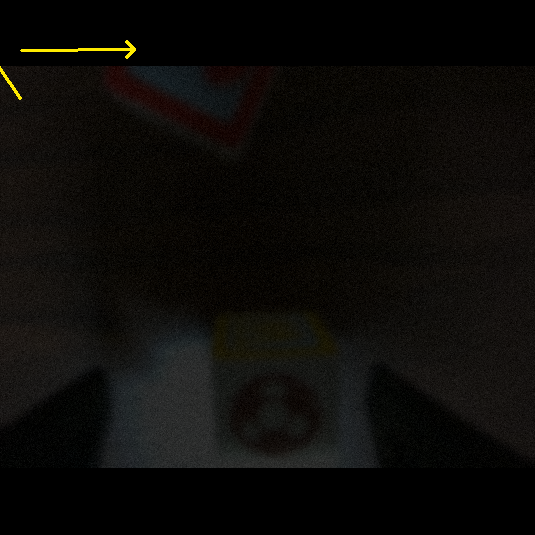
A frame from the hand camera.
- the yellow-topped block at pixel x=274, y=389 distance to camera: 8 cm.
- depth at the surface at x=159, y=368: 11 cm.
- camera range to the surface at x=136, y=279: 11 cm.
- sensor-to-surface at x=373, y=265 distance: 11 cm.
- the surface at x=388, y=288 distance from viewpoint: 11 cm.
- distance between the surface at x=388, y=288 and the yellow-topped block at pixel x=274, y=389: 5 cm.
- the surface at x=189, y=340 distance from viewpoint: 11 cm.
